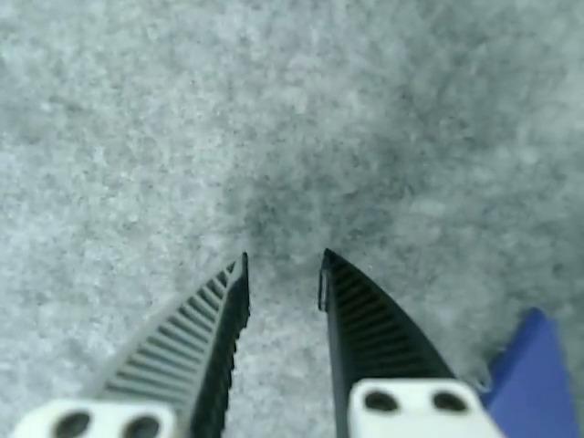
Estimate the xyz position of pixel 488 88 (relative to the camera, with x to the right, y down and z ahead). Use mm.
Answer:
(51, -35, 107)

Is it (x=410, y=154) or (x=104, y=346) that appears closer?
(x=410, y=154)

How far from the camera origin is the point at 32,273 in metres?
0.13

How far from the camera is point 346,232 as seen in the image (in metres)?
0.12

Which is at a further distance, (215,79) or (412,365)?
(215,79)

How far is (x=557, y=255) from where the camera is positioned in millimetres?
117

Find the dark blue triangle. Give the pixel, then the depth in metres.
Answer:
[534, 374], 0.116 metres

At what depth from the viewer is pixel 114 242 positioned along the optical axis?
12.6cm

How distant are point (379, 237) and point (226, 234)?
0.147 feet

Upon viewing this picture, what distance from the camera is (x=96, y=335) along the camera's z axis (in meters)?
0.13

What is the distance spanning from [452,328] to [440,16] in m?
0.09

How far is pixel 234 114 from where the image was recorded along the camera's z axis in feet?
0.37

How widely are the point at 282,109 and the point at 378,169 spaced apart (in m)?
0.03

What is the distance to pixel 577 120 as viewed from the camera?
10.8cm

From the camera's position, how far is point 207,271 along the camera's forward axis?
0.412 ft

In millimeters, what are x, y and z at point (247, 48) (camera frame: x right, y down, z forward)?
(-11, -46, 108)

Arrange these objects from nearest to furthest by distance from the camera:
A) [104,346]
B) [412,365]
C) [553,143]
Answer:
[412,365]
[553,143]
[104,346]

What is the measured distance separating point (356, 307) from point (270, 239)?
34 mm
